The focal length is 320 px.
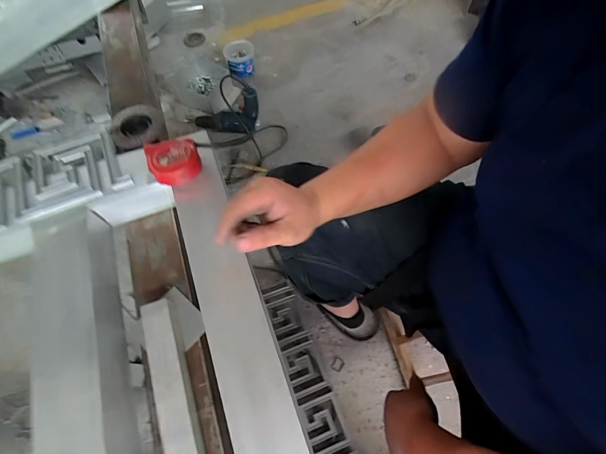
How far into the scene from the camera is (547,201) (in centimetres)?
23.0

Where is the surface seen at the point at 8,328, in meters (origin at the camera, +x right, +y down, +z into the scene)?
(-0.803, 0.277, 0.880)

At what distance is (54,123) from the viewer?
1.164m

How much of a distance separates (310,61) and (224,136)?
514mm

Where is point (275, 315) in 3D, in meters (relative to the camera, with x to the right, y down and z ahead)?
(-0.074, 0.236, 0.856)

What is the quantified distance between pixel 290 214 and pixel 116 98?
53.7cm

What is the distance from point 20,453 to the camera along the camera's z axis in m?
0.747

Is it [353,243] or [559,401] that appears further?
[353,243]

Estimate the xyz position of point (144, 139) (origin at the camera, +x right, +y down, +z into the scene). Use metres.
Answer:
(-0.274, -0.151, 0.557)

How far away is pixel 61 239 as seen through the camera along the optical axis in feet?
1.401

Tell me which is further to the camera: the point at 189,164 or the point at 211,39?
the point at 211,39

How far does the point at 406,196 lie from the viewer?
1.432ft

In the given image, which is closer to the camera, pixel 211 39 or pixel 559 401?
pixel 559 401

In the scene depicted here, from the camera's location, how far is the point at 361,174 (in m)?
0.400

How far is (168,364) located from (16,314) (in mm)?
812

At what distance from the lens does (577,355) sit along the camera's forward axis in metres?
0.213

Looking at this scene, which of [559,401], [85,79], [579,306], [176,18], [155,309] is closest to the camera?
[579,306]

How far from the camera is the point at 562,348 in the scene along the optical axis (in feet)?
0.737

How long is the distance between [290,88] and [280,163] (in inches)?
12.08

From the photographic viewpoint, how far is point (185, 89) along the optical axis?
1248mm

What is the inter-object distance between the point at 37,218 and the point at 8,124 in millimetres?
1085

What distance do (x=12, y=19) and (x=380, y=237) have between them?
0.898 meters

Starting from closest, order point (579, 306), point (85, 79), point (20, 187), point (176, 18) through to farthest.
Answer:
1. point (579, 306)
2. point (20, 187)
3. point (85, 79)
4. point (176, 18)
